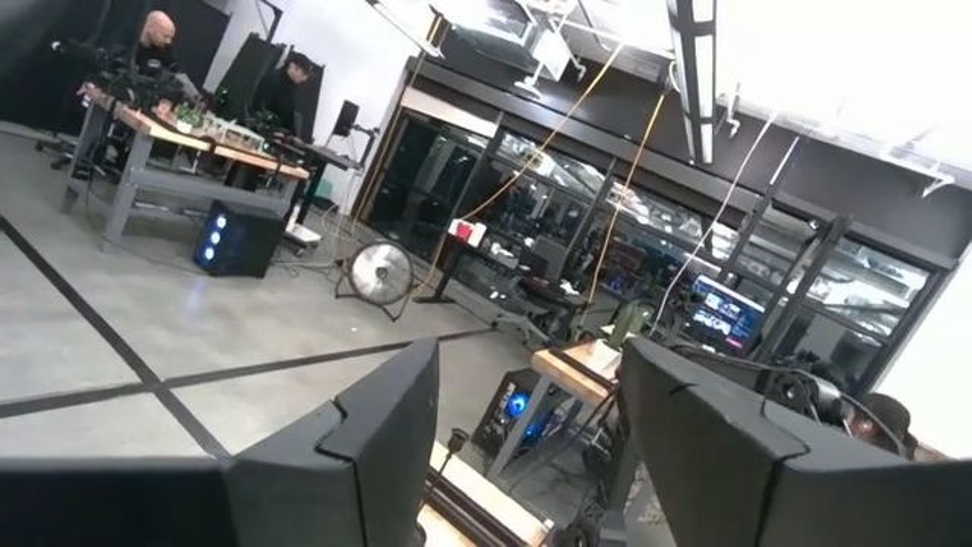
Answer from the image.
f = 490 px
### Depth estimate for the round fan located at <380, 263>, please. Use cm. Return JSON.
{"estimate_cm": 433.3}

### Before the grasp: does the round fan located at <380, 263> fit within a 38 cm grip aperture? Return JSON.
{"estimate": false}

